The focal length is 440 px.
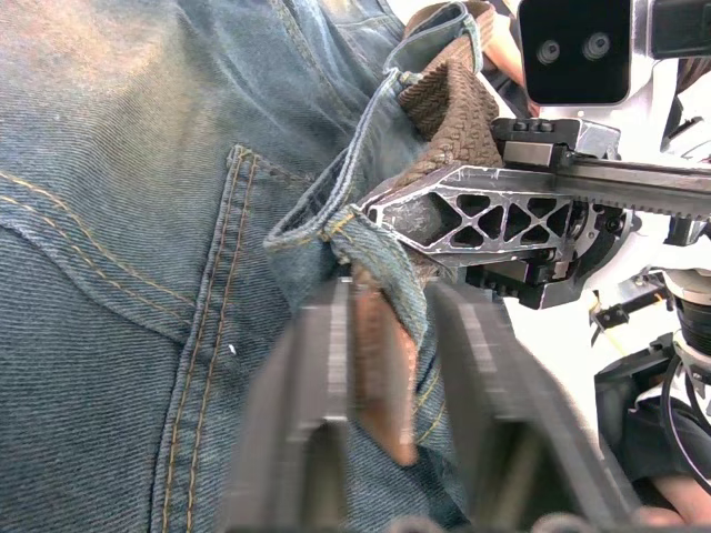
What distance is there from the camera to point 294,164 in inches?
7.26

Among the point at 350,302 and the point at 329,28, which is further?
the point at 329,28

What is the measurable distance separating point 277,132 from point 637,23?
0.438 ft

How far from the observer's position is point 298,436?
0.06m

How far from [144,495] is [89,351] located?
3.6 centimetres

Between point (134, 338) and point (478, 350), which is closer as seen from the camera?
point (478, 350)

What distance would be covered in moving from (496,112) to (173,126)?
11.7 centimetres

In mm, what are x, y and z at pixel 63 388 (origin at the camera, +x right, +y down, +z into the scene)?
(-65, 28, 97)

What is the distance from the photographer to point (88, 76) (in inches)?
5.65

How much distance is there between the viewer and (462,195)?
11.7 cm

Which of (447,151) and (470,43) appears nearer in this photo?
(447,151)

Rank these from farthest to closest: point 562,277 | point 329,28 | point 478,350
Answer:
point 329,28 → point 562,277 → point 478,350

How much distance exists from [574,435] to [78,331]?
4.20 inches

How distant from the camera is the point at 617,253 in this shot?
0.15m

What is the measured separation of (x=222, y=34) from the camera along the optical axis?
20.1 centimetres

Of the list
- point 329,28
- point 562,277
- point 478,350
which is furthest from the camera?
point 329,28

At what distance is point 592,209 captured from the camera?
0.14m

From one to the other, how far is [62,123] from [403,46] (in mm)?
186

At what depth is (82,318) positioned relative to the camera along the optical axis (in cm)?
10.6

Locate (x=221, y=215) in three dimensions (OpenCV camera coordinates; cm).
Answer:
(-4.5, -1.6, 15.0)

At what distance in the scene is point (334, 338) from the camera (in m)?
0.08

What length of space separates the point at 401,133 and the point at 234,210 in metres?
0.07

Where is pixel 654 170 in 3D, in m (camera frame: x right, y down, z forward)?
(0.082, -0.025, 0.118)
